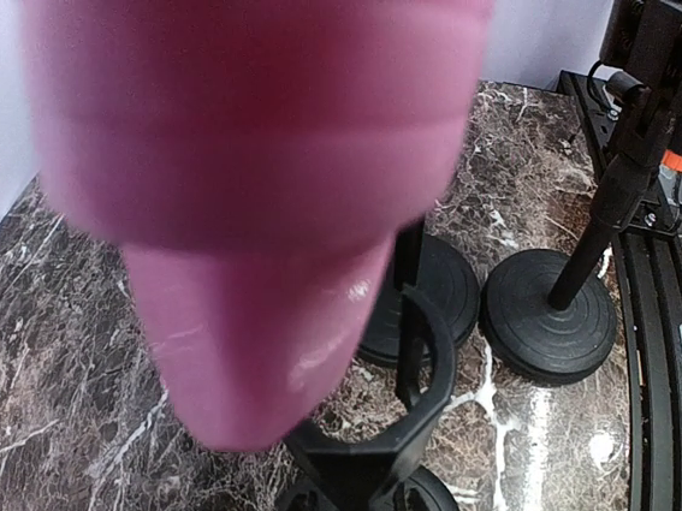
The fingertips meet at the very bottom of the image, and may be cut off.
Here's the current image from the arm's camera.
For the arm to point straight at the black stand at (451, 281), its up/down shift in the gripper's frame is 1.0 in down.
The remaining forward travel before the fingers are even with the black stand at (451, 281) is 8.0 in.
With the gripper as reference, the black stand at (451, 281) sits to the right.
